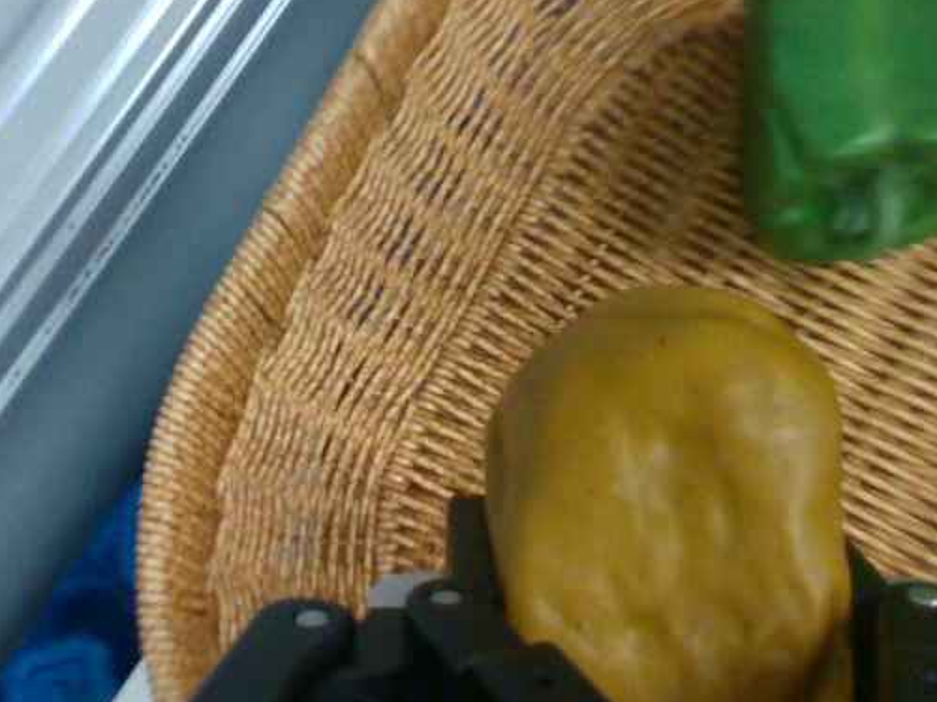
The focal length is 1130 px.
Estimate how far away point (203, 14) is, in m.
0.441
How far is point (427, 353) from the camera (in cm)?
33.3
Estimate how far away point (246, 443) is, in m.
0.298
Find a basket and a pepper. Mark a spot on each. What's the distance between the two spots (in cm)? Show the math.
Basket: at (515, 152), depth: about 34.2 cm
Pepper: at (665, 518), depth: about 14.1 cm
Offset across the image: about 8.0 cm
Depth offset = 34.2 - 14.1 = 20.1 cm
Distance = sqrt(offset across the image^2 + depth offset^2) = sqrt(8.0^2 + 20.1^2) = 21.6 cm
